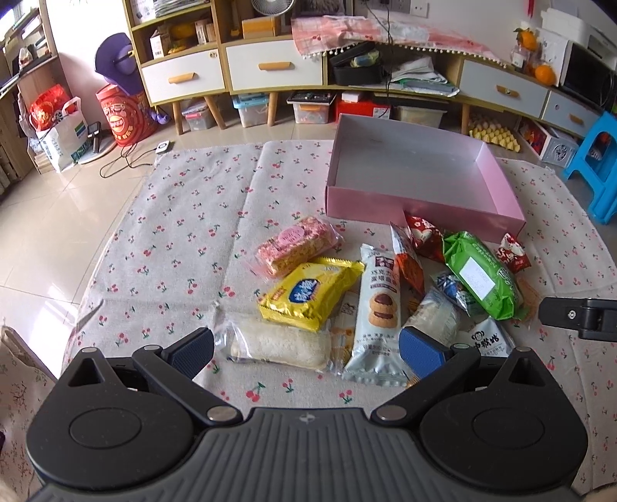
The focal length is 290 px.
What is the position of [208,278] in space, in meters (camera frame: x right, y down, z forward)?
(-0.102, 0.017, 0.288)

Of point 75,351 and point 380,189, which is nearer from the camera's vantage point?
point 75,351

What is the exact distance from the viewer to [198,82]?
36.89 inches

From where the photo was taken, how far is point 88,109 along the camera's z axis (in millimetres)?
1093

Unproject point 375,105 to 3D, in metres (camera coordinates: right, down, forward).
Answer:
(0.279, -0.624, 1.002)

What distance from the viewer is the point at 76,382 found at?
0.204 ft

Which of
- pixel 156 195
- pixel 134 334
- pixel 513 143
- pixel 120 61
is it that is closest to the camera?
pixel 134 334

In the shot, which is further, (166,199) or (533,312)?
(166,199)

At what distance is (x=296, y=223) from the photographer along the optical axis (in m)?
0.300

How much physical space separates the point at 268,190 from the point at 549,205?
0.463 meters

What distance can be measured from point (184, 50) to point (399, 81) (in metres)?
0.852

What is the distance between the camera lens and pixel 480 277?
229 millimetres

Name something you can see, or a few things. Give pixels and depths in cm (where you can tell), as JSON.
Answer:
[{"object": "clear-wrapped white rice cake", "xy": [279, 343]}, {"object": "cherry-print cloth", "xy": [185, 231], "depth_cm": 33.5}, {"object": "yellow biscuit packet", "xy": [310, 293], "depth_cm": 23.0}, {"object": "pale blue chocolate-biscuit packet", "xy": [378, 309], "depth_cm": 21.6}, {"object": "shallow pink cardboard box", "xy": [420, 203], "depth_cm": 28.5}]

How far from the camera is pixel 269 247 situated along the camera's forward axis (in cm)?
28.1

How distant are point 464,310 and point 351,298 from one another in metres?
0.118

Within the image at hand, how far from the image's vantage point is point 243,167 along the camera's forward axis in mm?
406

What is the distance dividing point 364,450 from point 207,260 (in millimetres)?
285

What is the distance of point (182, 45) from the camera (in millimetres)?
857
